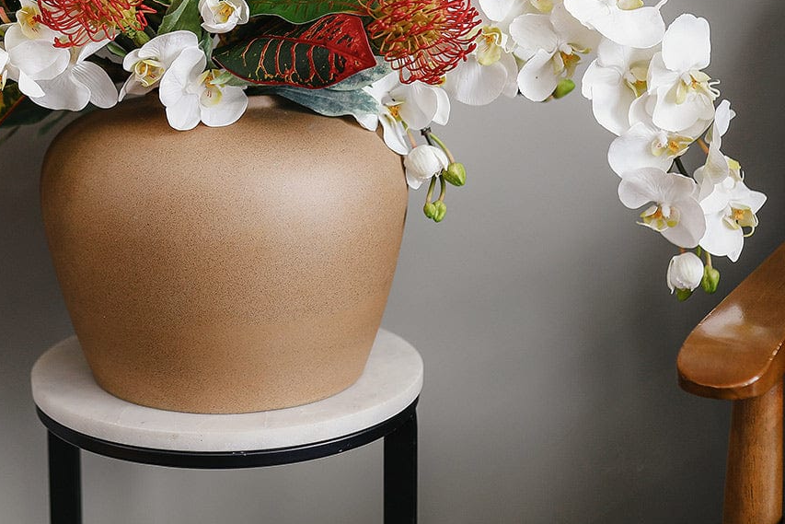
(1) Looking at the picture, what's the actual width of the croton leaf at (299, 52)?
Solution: Something like 0.05 m.
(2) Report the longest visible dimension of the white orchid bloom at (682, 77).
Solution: It comes to about 0.09 m.
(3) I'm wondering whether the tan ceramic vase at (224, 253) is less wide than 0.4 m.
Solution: Yes.
